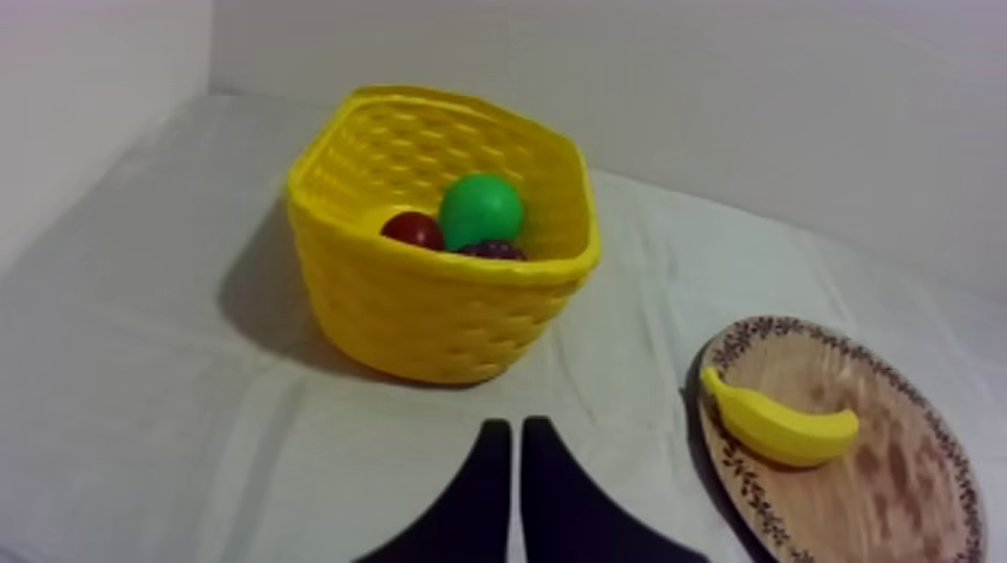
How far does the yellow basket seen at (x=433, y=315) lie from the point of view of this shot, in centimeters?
Roughly 30.3 cm.
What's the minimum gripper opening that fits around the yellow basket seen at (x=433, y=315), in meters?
Roughly 0.176 m.
